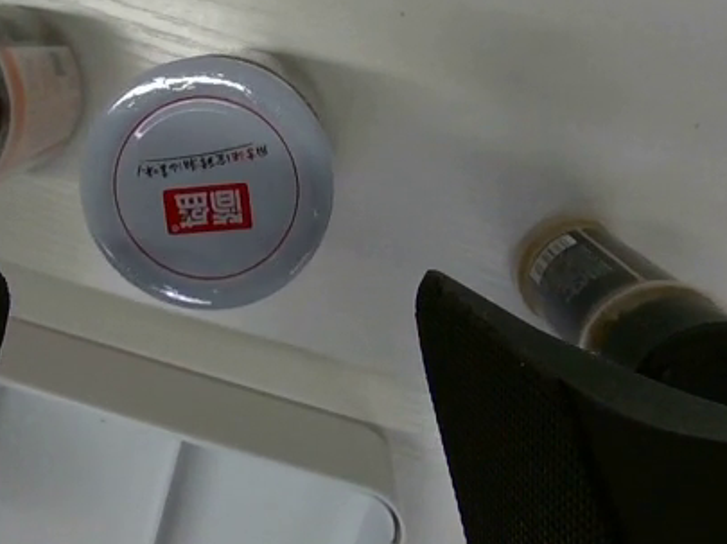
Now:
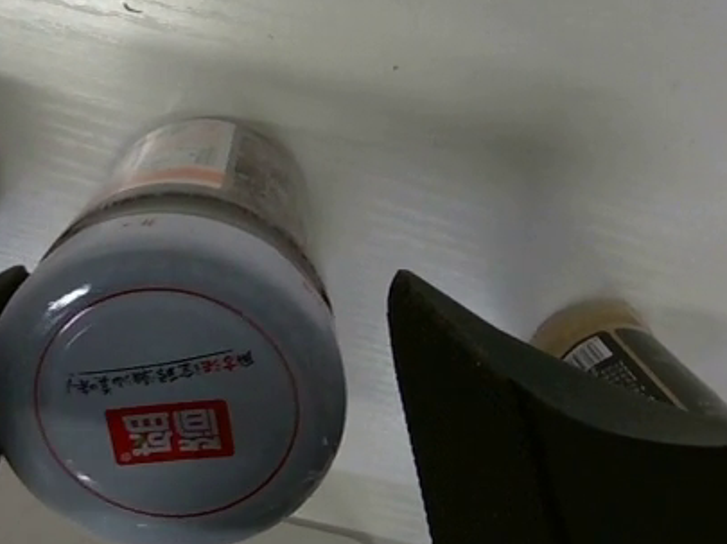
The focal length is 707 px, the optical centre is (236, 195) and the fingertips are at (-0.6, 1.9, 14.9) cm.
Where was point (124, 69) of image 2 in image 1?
[187, 10]
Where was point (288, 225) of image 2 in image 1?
[301, 91]
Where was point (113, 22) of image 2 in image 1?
out of view
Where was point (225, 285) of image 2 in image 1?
[251, 95]
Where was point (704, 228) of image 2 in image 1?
[660, 152]
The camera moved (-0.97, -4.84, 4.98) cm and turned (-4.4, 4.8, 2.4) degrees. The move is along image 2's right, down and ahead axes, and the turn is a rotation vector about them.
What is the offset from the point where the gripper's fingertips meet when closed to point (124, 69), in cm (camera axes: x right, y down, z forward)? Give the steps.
In image 1: (187, 10)
Lens distortion: small
With the camera's turn undone = (187, 10) rotated by (4.4, -4.8, -2.4) degrees = (116, -48)
Disparity in y = -48 - 69 = -117 px
Pixels from centre = -48 - 195 = -243 px
Depth = (focal length * move down - pixels from centre * move ahead) / disparity = (707 * (-4.84) - (-243) * 4.98) / (-117) = (-3421.88 - (-1210.14)) / (-117) = -2211.74 / (-117) = 18.9 cm
Right of the camera = (x - centre x) * depth / focal length = (124 - 236) * 18.9 / 707 = -3.0 cm
Down from the camera = (y - centre y) * depth / focal length = (69 - 195) * 18.9 / 707 = -3.4 cm
From the fingertips = (right, down, depth) - fingertips = (-3.0, -3.4, 18.9) - (-0.6, 1.9, 14.9) = (-2.4, -5.3, 4.0) cm
Would closing now pinch that exact spot? no
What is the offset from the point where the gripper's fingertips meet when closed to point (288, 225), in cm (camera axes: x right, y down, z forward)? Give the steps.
In image 1: (301, 91)
Lens distortion: small
With the camera's turn undone = (301, 91) rotated by (4.4, -4.8, -2.4) degrees = (236, 34)
Disparity in y = 34 - 225 = -191 px
Pixels from centre = 34 - 195 = -161 px
Depth = (focal length * move down - pixels from centre * move ahead) / disparity = (707 * (-4.84) - (-161) * 4.98) / (-191) = (-3421.88 - (-801.78)) / (-191) = -2620.1 / (-191) = 13.7 cm
Right of the camera = (x - centre x) * depth / focal length = (288 - 236) * 13.7 / 707 = 1.0 cm
Down from the camera = (y - centre y) * depth / focal length = (225 - 195) * 13.7 / 707 = 0.6 cm
From the fingertips = (right, down, depth) - fingertips = (1.0, 0.6, 13.7) - (-0.6, 1.9, 14.9) = (1.6, -1.3, -1.2) cm
Would closing now pinch that exact spot? maybe
